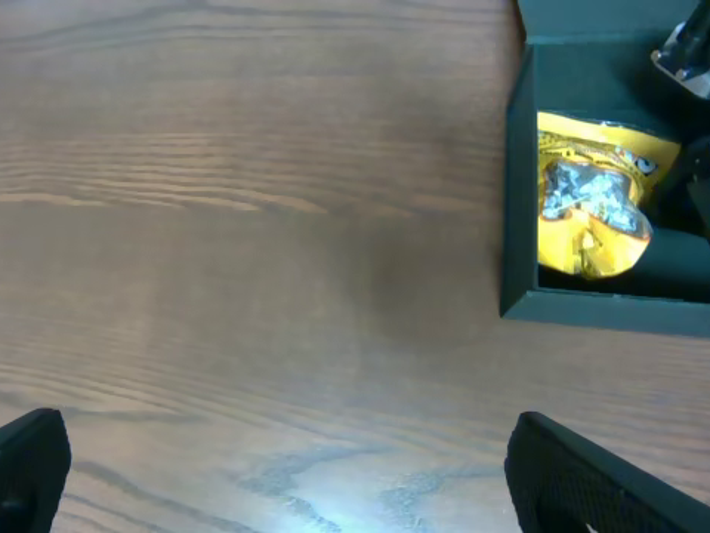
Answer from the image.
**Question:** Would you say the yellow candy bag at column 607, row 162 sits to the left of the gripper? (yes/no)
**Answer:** no

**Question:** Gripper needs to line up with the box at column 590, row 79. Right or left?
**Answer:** right

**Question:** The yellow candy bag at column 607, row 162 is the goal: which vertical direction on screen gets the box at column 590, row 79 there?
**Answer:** down

